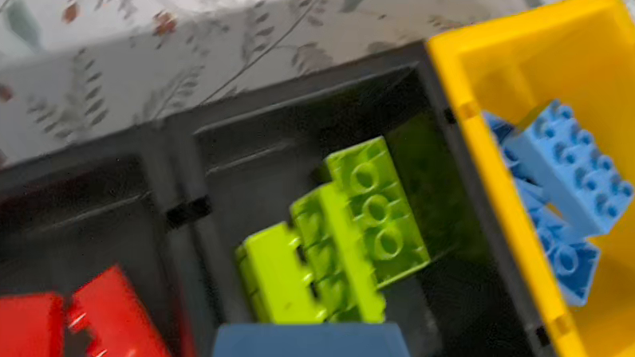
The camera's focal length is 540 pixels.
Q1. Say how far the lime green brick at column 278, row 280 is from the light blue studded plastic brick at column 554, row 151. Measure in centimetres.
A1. about 15.4 cm

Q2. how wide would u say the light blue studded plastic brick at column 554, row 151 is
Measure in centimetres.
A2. about 3.7 cm

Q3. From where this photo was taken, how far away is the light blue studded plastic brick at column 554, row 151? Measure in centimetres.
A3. about 27.6 cm

